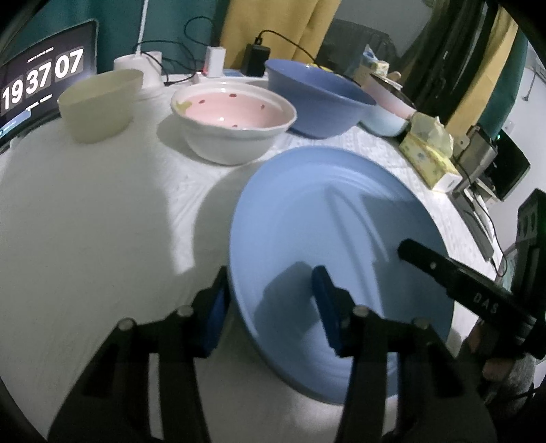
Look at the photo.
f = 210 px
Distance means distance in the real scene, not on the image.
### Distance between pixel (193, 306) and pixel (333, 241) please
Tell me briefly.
About 107mm apart.

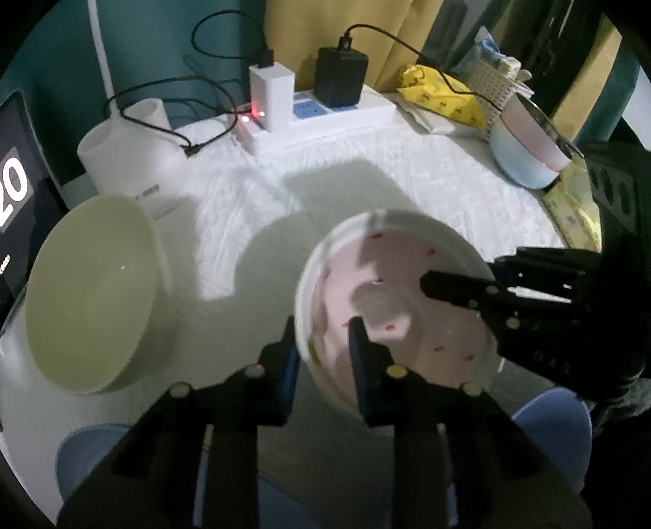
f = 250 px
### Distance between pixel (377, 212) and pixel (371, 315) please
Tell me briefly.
About 68mm apart.

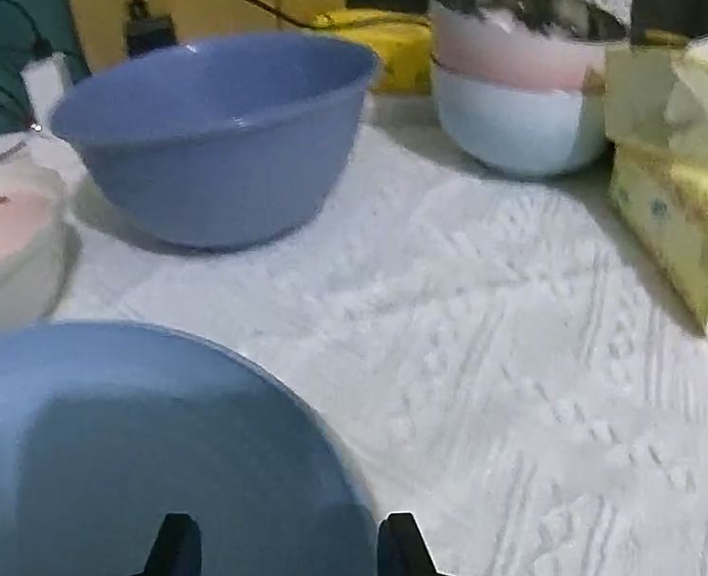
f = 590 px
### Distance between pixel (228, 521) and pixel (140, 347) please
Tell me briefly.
About 69mm apart.

